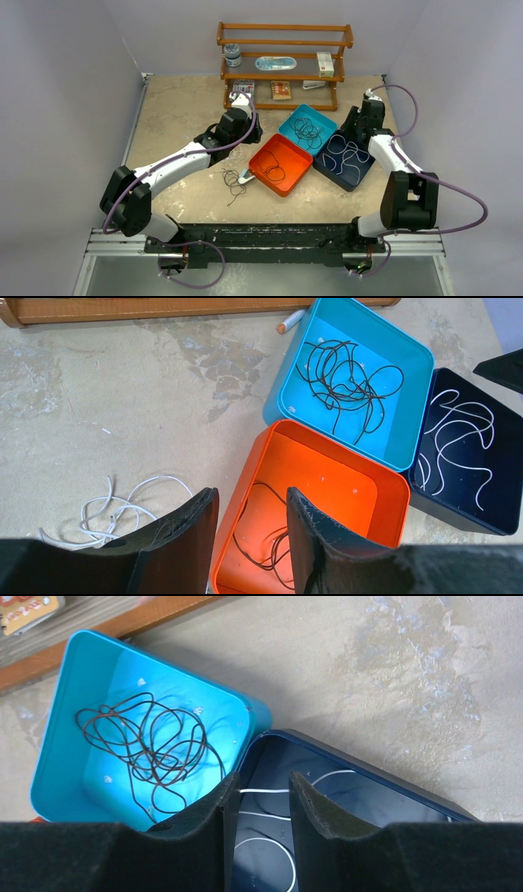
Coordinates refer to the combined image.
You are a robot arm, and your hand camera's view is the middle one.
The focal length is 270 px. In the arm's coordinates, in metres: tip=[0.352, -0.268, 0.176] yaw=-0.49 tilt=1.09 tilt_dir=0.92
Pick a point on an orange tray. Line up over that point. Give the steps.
Orange tray: at (333, 489)
Spot straight below the gripper: (215, 502)
Offset right in the image ≈ 0.149 m
Offset up in the image ≈ 0.017 m
Image right, in the arm's axes = (cos(yaw), sin(yaw)) = (cos(-0.49), sin(-0.49)) = (0.882, -0.471)
Image up, in the arm's axes = (-sin(yaw), cos(yaw)) = (0.471, 0.882)
Move = offset right * image right + offset up * image up = 0.149 * (0.882, -0.471) + 0.017 * (0.471, 0.882) = (0.139, -0.055) m
New position = tip + move = (0.352, -0.268) + (0.139, -0.055) = (0.491, -0.323) m
Length of the move = sqrt(0.139^2 + (-0.055)^2) = 0.149 m
Already lined up (within 0.02 m)? 0.149 >= 0.02, so no
